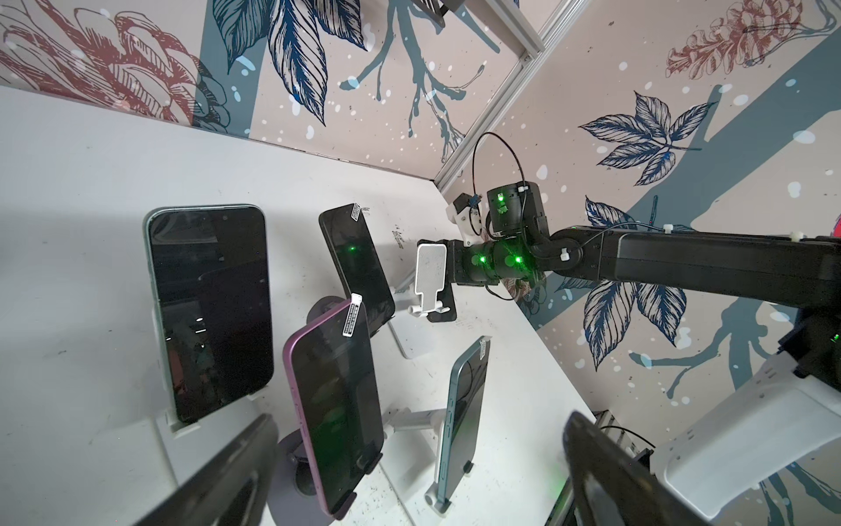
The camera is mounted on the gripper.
- Hey, can you tell whether the gripper is left or right of the purple phone at (328, 360) in this picture?
- right
- How must the blue-edged phone at (468, 373) translate in the camera frame (left/right, up/down, forward/back) to arrive where the purple phone at (328, 360) is?
- 10.9 cm to the left / 3.1 cm up / 6.0 cm back
